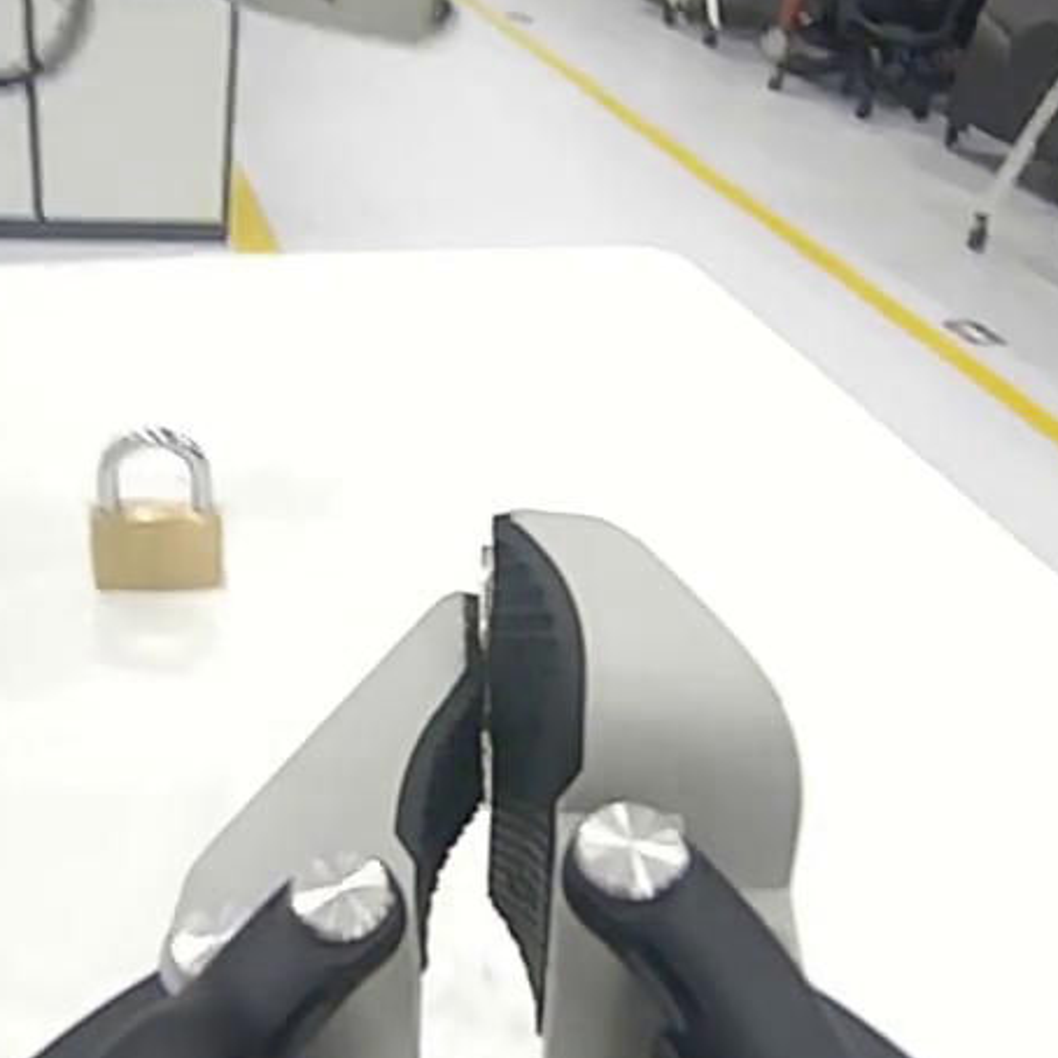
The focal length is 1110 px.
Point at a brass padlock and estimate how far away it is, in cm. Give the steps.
Position in the image: (143, 546)
Edge pixels: (92, 510), (217, 510)
Size in pixels = 217 - 92 = 125 px
True size ≈ 4.3 cm
Distance from the camera = focal length × true size / size in pixels = 1110 × 4.3 / 125 = 38.2 cm
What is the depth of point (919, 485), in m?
0.523
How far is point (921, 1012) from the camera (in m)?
0.299
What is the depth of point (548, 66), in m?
3.978
